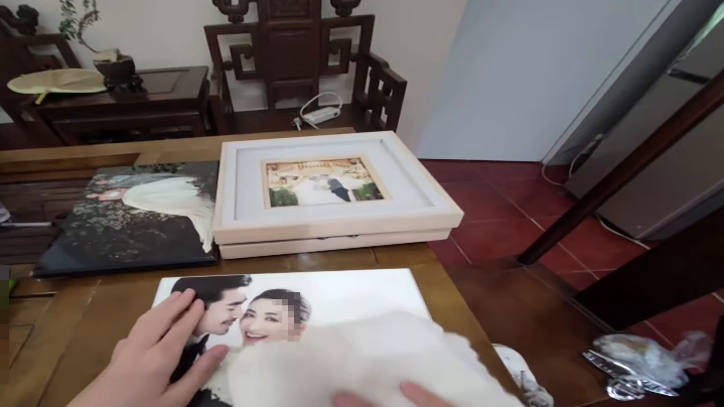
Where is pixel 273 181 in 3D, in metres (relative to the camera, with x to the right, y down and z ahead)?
(-0.116, -0.039, 0.433)

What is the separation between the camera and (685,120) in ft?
1.903

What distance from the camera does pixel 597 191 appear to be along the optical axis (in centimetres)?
67.7

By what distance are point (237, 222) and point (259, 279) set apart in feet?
0.269

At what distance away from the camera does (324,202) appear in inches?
15.53

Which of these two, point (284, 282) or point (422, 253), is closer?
point (284, 282)

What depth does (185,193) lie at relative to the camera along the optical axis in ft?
1.432

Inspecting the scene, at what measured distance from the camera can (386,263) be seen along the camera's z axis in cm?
36.4

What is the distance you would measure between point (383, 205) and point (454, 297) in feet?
0.493

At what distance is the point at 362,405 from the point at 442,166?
218.1 cm

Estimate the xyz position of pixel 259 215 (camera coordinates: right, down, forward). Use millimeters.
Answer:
(-111, 15, 347)

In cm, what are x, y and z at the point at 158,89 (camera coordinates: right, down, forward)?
(-63.6, -46.9, 104.7)

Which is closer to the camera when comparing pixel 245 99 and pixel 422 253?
pixel 422 253

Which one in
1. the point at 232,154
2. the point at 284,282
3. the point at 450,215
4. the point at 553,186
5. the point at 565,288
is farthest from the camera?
the point at 553,186

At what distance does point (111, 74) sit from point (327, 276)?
3.599ft

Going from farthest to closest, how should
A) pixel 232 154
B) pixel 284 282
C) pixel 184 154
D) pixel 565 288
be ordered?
pixel 565 288 → pixel 184 154 → pixel 232 154 → pixel 284 282

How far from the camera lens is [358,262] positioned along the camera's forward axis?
1.182 feet

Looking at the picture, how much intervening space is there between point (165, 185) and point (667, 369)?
87.7 centimetres

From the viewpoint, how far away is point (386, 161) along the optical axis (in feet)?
1.585

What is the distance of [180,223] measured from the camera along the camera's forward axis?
1.219 feet

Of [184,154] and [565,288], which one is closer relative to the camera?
[184,154]

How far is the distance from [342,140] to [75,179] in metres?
0.541

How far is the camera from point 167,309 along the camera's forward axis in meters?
0.226
